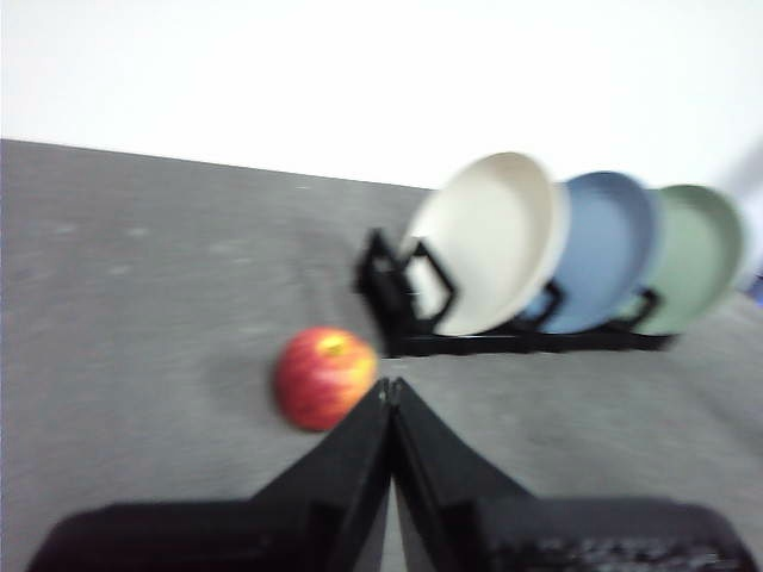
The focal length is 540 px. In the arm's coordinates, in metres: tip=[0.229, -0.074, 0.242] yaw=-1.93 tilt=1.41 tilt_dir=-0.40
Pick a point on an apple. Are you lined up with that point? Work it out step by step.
Apple: at (323, 378)
Going straight down, the gripper lands: below the image
Error right in the image ≈ 0.000 m
Error up in the image ≈ 0.206 m
Image right, in the arm's axes = (cos(yaw), sin(yaw)) = (cos(-1.93), sin(-1.93)) = (-0.352, -0.936)
Image up, in the arm's axes = (-sin(yaw), cos(yaw)) = (0.936, -0.352)
Move = error right · image right + error up · image up = 0.000 · (-0.352, -0.936) + 0.206 · (0.936, -0.352) = (0.193, -0.073) m
Goal = tip + move = (0.229, -0.074) + (0.193, -0.073) = (0.422, -0.147) m
Distance to move = √(0.193² + (-0.073)²) = 0.206 m
Lined up (within 0.02 m)? 0.206 ≥ 0.02, so no
